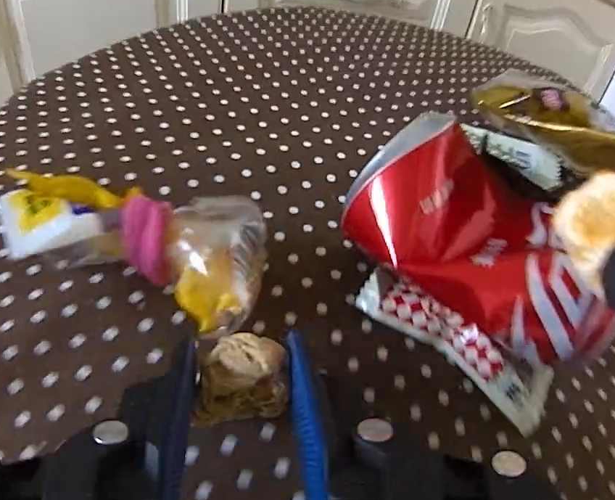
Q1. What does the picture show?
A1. A gripper reaches toward a small brownish crumpled piece on a dark polka-dot surface, with a crushed red can, wrappers and clear plastic packaging around it.

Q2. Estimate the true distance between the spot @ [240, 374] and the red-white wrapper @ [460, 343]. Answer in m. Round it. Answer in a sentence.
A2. I'd say 0.08 metres.

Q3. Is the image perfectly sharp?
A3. No, it looks somewhat soft and blurry, though the scene is well lit.

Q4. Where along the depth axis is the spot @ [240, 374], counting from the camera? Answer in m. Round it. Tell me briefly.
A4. Approximately 0.11 metres.

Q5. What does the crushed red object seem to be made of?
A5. It seems to be made of thin, shiny metal, like a drinks can.

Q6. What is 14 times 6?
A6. 14 times 6 is 84.

